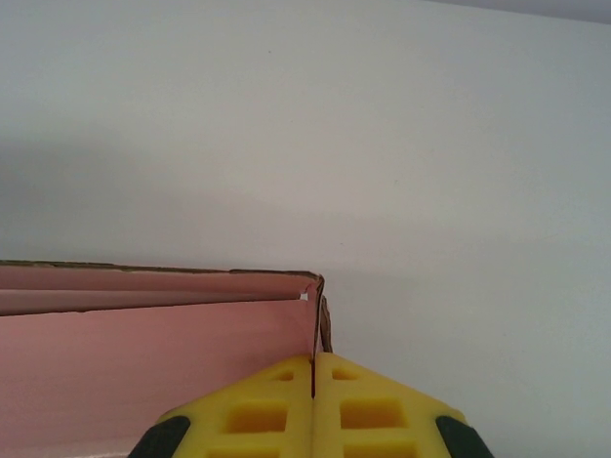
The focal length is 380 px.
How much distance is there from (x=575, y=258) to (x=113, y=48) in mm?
443

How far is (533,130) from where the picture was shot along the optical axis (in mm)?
340

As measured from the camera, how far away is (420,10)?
46.6 centimetres

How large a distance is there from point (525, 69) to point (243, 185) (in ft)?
1.098

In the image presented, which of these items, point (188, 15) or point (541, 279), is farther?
point (188, 15)

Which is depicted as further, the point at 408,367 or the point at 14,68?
the point at 14,68

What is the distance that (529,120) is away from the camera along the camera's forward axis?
0.348 m

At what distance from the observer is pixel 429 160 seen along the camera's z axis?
0.308 metres

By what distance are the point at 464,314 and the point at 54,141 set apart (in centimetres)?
32.3

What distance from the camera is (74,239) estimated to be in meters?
0.244

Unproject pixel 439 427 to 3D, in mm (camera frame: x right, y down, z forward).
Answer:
(22, 32, 61)

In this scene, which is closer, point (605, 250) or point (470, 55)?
point (605, 250)

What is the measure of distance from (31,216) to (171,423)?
0.252 m

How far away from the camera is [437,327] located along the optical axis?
224 mm

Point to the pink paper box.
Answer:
[142,354]

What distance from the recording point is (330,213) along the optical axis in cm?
27.0

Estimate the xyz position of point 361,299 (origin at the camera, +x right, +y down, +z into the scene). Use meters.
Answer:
(0.034, 0.043, 0.232)

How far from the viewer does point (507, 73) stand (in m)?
0.393
